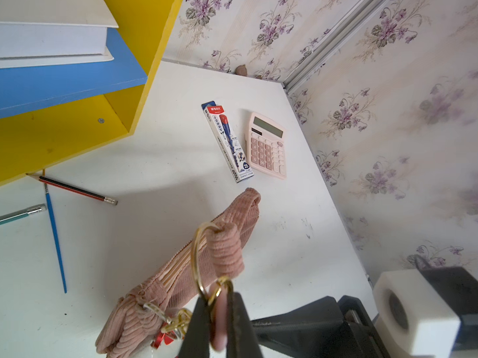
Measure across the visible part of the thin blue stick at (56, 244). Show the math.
True size: about 14.0 cm
Endpoints: (45, 183), (66, 291)
Size in the image = sqrt((66 - 45)^2 + (291 - 183)^2) = 110 px
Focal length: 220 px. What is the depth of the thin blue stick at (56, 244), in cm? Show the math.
Distance = focal length * true size / size in the image = 220 * 14.0 / 110 = 28.0 cm
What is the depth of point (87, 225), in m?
0.320
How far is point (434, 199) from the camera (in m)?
0.564
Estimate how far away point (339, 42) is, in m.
0.686
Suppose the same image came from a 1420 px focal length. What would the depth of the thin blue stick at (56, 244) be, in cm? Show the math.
Distance = focal length * true size / size in the image = 1420 * 14.0 / 110 = 180.7 cm
